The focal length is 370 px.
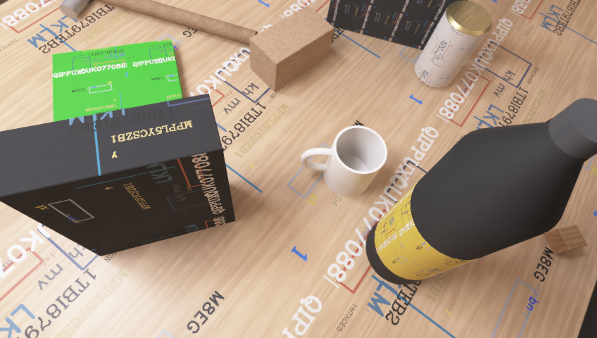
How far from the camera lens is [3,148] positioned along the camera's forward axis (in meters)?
0.278

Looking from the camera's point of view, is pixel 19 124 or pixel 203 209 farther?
pixel 19 124

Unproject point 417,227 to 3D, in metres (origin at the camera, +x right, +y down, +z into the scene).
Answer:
(0.107, 0.053, 0.327)

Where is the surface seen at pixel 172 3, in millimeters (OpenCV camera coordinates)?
(-214, -283, 625)

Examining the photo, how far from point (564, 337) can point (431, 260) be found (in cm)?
26.1

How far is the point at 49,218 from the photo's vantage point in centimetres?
31.4

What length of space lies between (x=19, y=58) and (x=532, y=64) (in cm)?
83.8

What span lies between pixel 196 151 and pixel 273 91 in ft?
0.974

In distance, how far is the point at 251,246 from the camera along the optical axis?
0.462 metres

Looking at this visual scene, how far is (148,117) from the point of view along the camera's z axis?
0.990 ft

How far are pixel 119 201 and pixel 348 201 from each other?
288mm

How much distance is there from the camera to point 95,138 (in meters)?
0.289

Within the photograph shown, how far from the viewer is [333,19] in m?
0.625

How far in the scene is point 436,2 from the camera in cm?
55.2

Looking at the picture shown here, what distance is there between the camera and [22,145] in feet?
0.920

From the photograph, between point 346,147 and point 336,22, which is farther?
point 336,22

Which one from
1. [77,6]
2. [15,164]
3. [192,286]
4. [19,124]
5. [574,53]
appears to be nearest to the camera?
[15,164]
